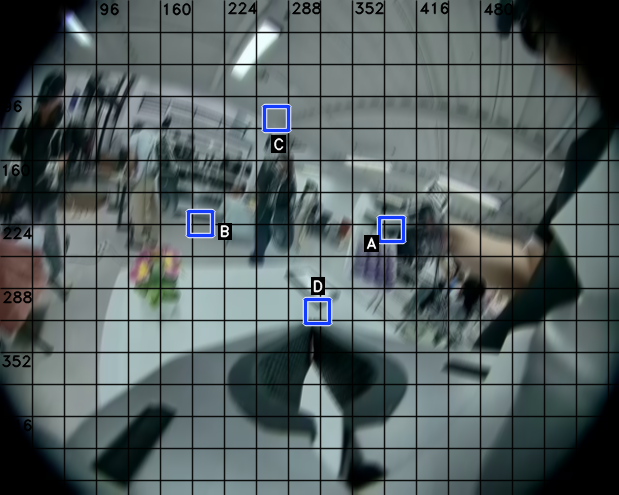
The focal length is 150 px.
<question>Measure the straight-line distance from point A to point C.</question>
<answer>4.39 metres</answer>
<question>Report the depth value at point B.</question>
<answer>2.53 metres</answer>
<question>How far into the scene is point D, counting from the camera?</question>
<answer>0.47 metres</answer>
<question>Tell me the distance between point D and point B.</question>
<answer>3.11 metres</answer>
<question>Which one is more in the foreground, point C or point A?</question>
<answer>point A</answer>
